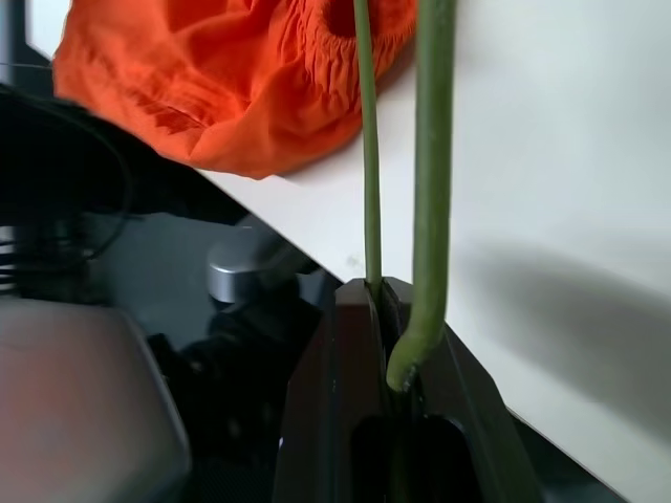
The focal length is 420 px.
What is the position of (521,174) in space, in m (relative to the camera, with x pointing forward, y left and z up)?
(0.137, -0.064, 0.026)

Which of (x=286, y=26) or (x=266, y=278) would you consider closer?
(x=286, y=26)

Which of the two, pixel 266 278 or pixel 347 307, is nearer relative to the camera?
pixel 347 307

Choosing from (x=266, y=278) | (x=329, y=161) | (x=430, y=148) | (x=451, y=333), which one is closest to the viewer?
(x=430, y=148)

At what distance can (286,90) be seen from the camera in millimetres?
160

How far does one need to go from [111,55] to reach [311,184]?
147 millimetres

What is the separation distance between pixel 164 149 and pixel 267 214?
60 mm

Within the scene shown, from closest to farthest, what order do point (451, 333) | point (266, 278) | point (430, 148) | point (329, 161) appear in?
1. point (430, 148)
2. point (451, 333)
3. point (329, 161)
4. point (266, 278)

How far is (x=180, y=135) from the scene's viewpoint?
196mm

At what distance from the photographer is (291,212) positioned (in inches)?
8.06

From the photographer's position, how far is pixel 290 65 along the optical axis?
16.0 centimetres

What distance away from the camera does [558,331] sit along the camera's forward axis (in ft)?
0.44

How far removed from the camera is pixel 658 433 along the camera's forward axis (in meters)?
0.12

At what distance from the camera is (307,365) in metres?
0.07

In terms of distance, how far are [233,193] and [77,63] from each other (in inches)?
5.14

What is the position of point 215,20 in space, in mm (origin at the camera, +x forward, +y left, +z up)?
(192, 54, 109)

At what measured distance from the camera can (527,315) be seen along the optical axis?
0.14 metres

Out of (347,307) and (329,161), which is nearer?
(347,307)

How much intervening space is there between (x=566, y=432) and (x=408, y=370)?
0.362 ft

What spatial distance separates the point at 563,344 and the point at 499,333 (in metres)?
0.02

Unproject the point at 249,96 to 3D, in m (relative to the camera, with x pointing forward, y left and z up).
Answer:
(0.191, 0.038, 0.072)

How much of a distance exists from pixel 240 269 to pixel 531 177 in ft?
1.09

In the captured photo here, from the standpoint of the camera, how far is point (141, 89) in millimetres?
219
